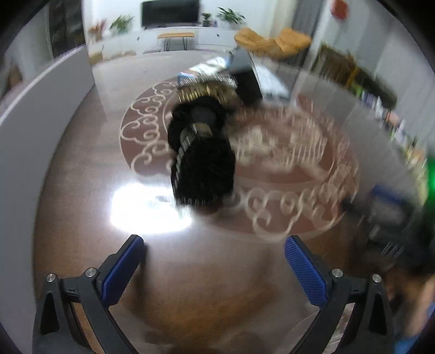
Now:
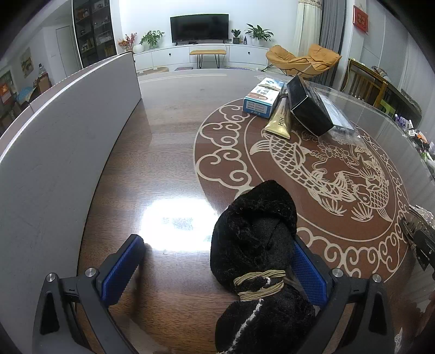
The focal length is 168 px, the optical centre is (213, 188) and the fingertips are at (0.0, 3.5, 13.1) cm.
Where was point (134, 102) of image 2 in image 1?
[86, 89]
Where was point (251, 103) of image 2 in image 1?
[183, 79]
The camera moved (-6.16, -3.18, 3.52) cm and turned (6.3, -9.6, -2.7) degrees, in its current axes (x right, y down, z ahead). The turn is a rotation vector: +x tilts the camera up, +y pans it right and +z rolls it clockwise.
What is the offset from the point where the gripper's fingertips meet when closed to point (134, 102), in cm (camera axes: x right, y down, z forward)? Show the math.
In image 1: (86, 89)
Lens distortion: too large to triangulate
Estimated depth ≈ 24.1 cm
Right of the camera ≈ -13.8 cm
Down from the camera ≈ -14.8 cm
From the fingertips = (right, down, depth) - fingertips = (-13.8, -14.8, 24.1) - (0.0, 3.5, 13.1) = (-13.8, -18.3, 11.0) cm
If I closed now, would that point be between the fingertips? no
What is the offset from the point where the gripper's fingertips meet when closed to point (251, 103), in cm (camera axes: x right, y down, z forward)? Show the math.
In image 1: (183, 79)
Lens distortion: too large to triangulate
Estimated depth ≈ 21.0 cm
Right of the camera ≈ 5.3 cm
Down from the camera ≈ -11.8 cm
From the fingertips = (right, down, depth) - fingertips = (5.3, -11.8, 21.0) - (0.0, 3.5, 13.1) = (5.3, -15.3, 7.9) cm
If I closed now, would that point be between the fingertips? no
